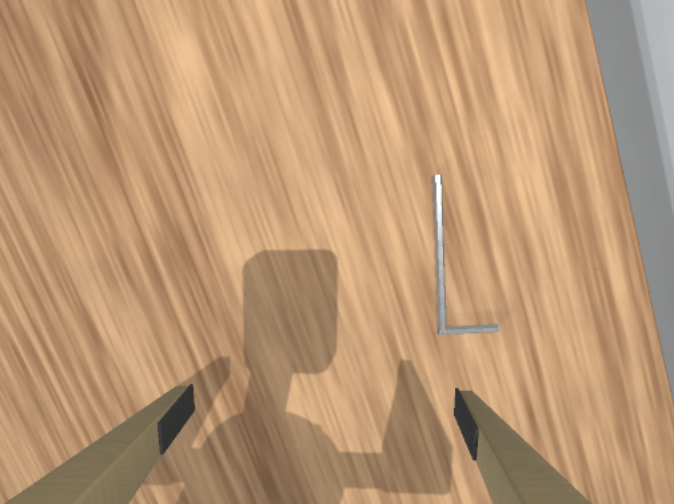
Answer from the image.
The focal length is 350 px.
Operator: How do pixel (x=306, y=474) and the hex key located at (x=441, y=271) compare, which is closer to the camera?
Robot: The hex key located at (x=441, y=271) is closer.
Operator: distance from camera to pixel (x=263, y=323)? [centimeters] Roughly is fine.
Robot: Pixel (x=263, y=323) sits about 20cm away.
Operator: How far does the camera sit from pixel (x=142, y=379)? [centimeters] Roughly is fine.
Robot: Its depth is about 21cm.
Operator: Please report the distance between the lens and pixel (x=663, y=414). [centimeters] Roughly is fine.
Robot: Around 19cm.
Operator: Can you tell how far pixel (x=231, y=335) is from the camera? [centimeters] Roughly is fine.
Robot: About 20cm from the camera.
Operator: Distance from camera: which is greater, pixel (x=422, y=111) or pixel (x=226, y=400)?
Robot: I think pixel (x=226, y=400).
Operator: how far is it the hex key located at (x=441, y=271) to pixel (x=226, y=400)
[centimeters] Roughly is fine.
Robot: About 14cm.
